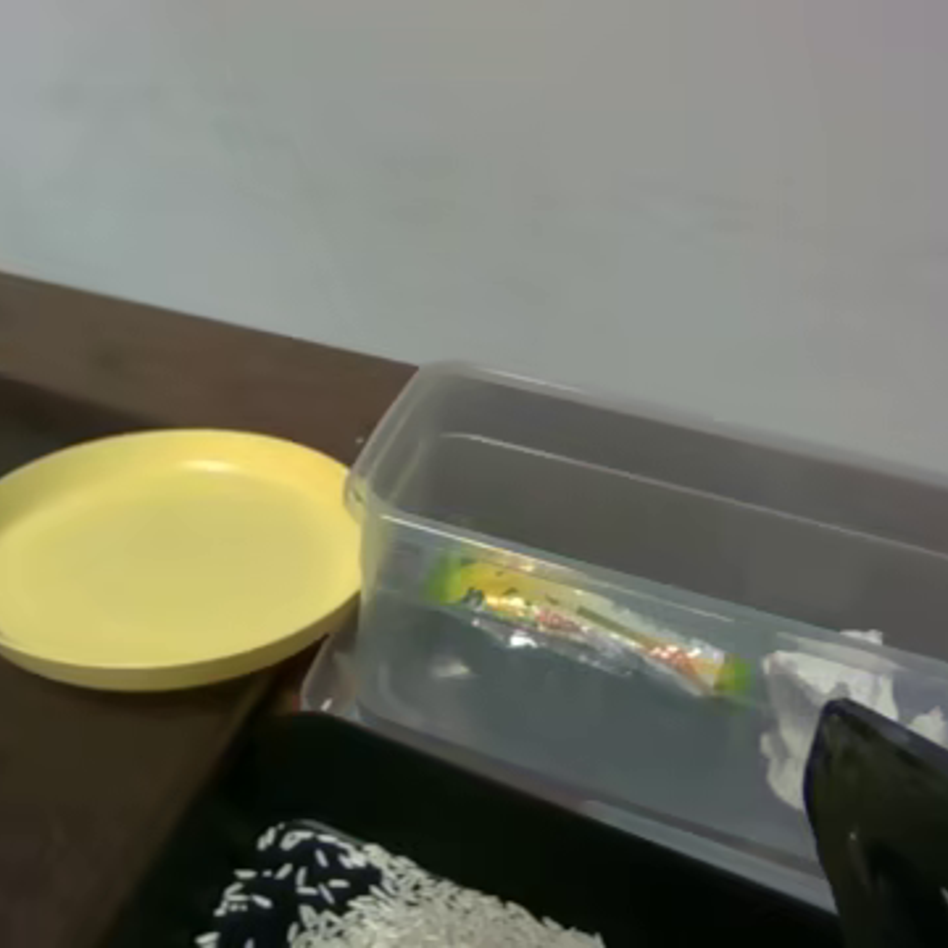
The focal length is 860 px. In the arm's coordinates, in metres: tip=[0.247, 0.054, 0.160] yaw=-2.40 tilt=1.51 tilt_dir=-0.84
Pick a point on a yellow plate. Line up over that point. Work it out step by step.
Yellow plate: pixel (151, 562)
Where the gripper would land: below the image
Offset right in the image: about -0.084 m
Offset up in the image: about 0.252 m
Image right, in the arm's axes = (cos(yaw), sin(yaw)) = (cos(-2.40), sin(-2.40)) = (-0.737, -0.675)
Image up, in the arm's axes = (-sin(yaw), cos(yaw)) = (0.675, -0.737)
Move = offset right * image right + offset up * image up = -0.084 * (-0.737, -0.675) + 0.252 * (0.675, -0.737) = (0.232, -0.129) m
Goal = tip + move = (0.247, 0.054) + (0.232, -0.129) = (0.479, -0.075) m
Length of the move = sqrt(0.232^2 + (-0.129)^2) = 0.265 m
Already lined up (within 0.02 m)? 0.265 >= 0.02, so no
